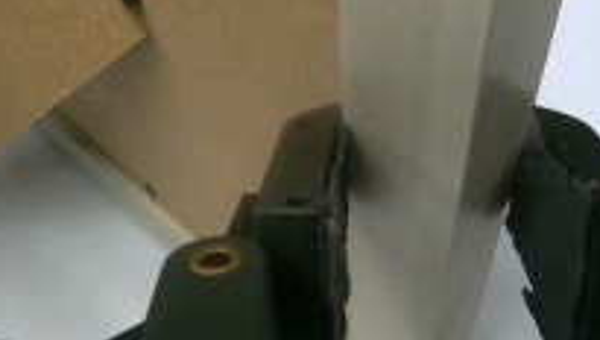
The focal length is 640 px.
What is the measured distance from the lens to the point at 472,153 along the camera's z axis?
0.263 feet

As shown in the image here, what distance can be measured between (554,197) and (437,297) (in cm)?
2.6

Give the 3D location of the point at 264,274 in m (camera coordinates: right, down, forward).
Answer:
(-0.003, 0.011, 0.068)

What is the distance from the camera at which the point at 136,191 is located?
0.26 m

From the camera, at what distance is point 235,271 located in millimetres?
69

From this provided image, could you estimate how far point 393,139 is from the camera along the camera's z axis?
0.288 feet

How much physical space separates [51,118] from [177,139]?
0.344ft

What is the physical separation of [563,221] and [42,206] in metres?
0.24

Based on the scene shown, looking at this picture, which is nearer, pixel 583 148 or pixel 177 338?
pixel 177 338

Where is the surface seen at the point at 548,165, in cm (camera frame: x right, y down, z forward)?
(3.4, -0.1, 8.4)

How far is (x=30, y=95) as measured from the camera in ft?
0.67

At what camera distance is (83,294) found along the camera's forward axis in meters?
0.24

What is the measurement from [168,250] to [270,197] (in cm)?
18.0

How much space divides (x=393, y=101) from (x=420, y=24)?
13 millimetres

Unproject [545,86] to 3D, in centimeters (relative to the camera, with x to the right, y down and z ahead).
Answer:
(10.9, -3.7, 27.0)

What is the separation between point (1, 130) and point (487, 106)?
0.18 metres

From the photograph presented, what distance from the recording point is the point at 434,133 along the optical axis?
0.08 meters

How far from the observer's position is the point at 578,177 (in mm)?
78

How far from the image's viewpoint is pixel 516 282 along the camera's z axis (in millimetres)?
220
